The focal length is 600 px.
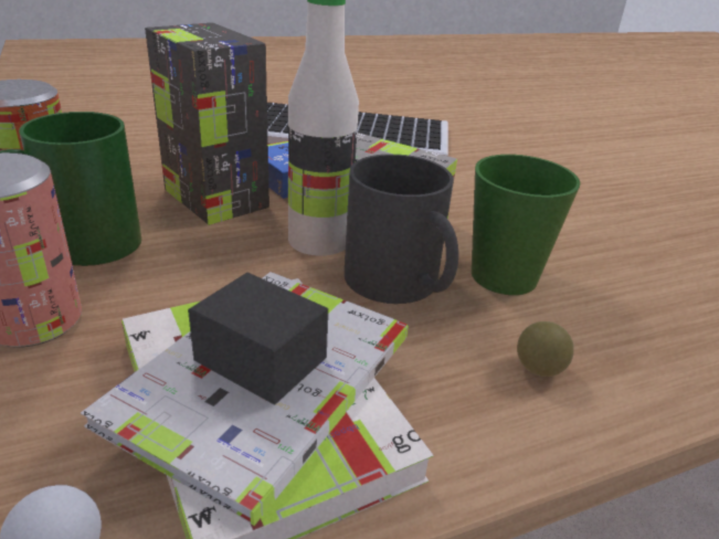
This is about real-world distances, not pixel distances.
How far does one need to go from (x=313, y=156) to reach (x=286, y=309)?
188 mm

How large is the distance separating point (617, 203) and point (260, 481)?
0.558 m

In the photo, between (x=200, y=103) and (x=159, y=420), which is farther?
(x=200, y=103)

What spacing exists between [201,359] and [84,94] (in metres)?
0.693

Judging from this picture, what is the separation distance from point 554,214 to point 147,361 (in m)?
0.319

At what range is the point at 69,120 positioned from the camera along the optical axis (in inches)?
20.60

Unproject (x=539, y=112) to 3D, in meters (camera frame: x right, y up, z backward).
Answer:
(0.297, 0.260, -0.978)

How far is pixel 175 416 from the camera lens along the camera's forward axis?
1.111 feet

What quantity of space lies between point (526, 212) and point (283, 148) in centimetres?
32.7

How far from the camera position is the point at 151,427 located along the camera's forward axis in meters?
0.331

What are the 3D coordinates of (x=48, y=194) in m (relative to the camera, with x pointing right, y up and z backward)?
(-0.203, 0.049, -0.396)

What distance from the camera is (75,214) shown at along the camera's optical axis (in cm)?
49.4

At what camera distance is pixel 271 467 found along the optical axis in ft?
1.027

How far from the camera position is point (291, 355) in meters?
0.345

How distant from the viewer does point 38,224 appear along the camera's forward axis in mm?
392

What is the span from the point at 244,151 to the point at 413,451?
352 millimetres

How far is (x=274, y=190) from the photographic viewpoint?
662 millimetres

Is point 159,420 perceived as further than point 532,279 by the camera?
No

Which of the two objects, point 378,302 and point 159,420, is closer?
point 159,420

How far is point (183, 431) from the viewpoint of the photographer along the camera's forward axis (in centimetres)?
33.0

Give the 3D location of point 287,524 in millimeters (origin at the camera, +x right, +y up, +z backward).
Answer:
(-37, -131, -310)
